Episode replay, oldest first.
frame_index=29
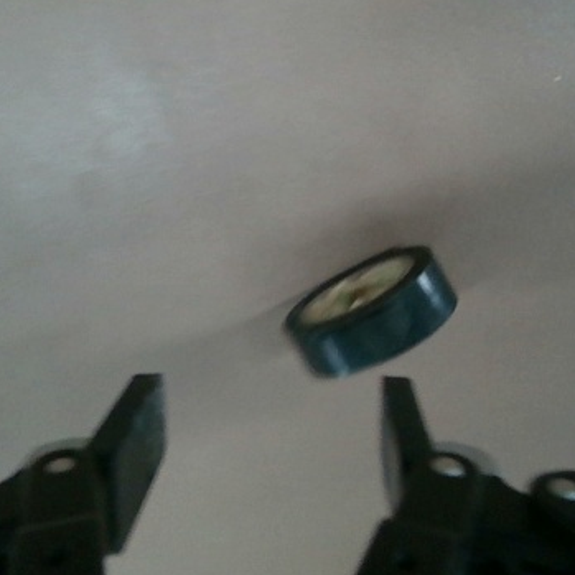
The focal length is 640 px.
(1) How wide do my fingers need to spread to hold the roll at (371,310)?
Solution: 0.052 metres.
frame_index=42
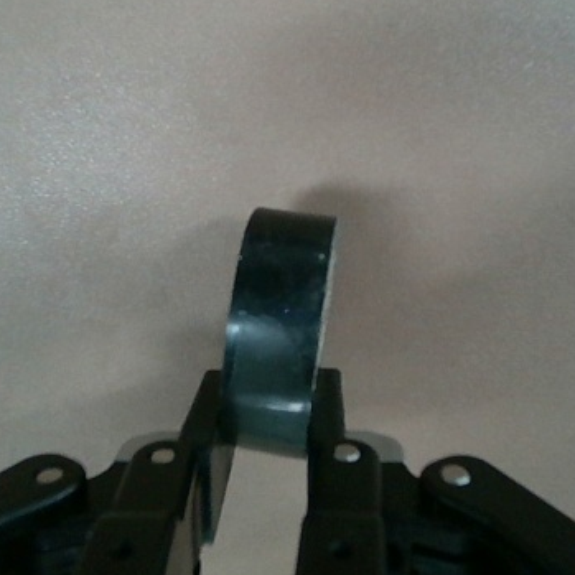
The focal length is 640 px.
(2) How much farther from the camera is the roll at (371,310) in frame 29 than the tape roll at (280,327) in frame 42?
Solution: 0.064 metres.
